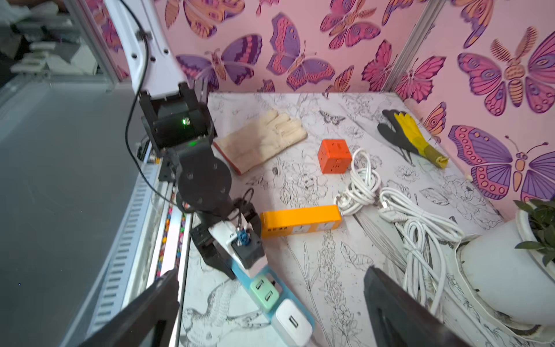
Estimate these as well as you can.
**What's the straight-line gap from fingertip to the white charger seen at (290, 322), in m?**
about 0.202 m

